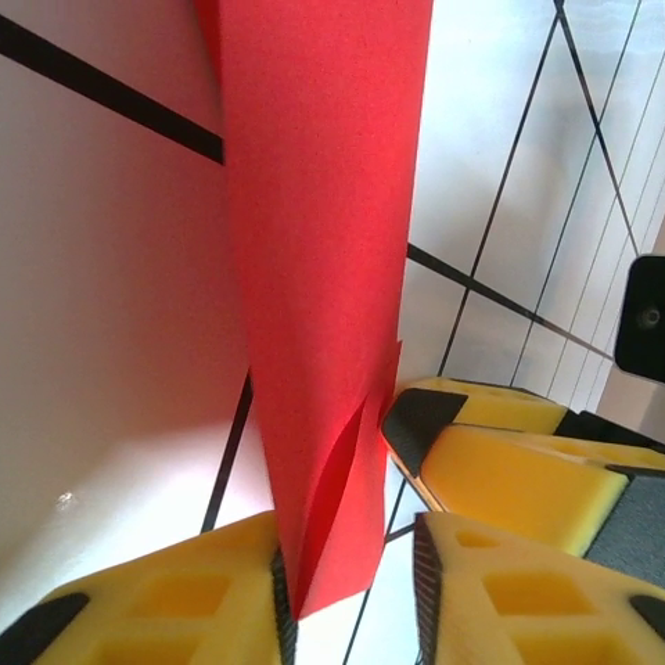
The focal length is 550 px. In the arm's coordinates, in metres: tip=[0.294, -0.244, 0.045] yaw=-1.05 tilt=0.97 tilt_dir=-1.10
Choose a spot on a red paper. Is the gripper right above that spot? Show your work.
Red paper: at (320, 75)
Going straight down, the gripper lands at: (212, 454)
Gap right in the picture ≈ 0.016 m
Gap up in the picture ≈ 0.069 m
Picture right, in the arm's axes = (cos(yaw), sin(yaw)) = (cos(-1.05), sin(-1.05)) = (0.498, -0.867)
Picture up, in the arm's axes = (-sin(yaw), cos(yaw)) = (0.867, 0.498)
Move = gap right · picture right + gap up · picture up = 0.016 · (0.498, -0.867) + 0.069 · (0.867, 0.498) = (0.068, 0.020) m
New position = tip + move = (0.294, -0.244) + (0.068, 0.020) = (0.362, -0.224) m
Distance to move = √(0.068² + 0.020²) = 0.071 m
Lined up (within 0.02 m)? 0.071 ≥ 0.02, so no
